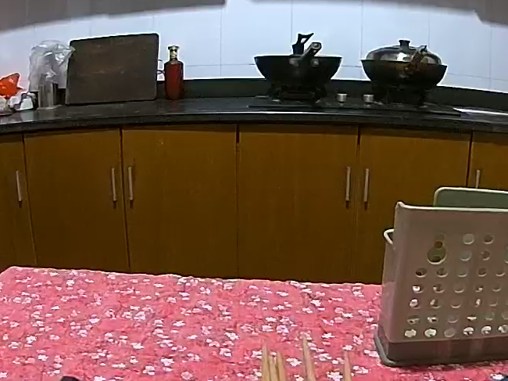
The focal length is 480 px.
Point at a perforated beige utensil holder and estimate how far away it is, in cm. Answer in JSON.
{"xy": [459, 258], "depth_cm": 37.0}
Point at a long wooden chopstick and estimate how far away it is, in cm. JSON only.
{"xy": [267, 375], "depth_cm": 38.7}
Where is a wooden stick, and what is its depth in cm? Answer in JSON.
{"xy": [311, 379], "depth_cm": 37.5}
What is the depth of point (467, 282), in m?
0.38
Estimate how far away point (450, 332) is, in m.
0.40
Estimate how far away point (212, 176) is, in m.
1.51
